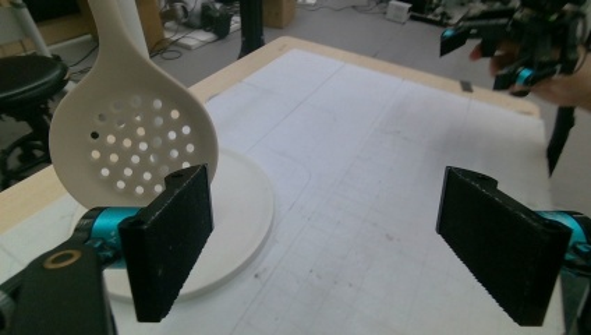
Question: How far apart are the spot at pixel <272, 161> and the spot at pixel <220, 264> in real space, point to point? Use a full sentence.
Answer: Between the spot at pixel <272, 161> and the spot at pixel <220, 264>, the distance is 6.4 in.

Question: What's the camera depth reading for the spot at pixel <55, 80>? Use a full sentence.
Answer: Looking through the camera, the spot at pixel <55, 80> is about 37.2 in away.

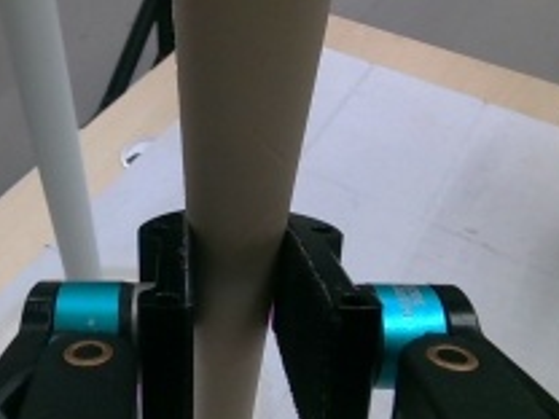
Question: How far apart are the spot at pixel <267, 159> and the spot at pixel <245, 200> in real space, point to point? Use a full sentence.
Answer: Between the spot at pixel <267, 159> and the spot at pixel <245, 200>, the distance is 0.3 in.

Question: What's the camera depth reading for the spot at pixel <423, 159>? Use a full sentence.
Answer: Looking through the camera, the spot at pixel <423, 159> is about 23.2 in away.

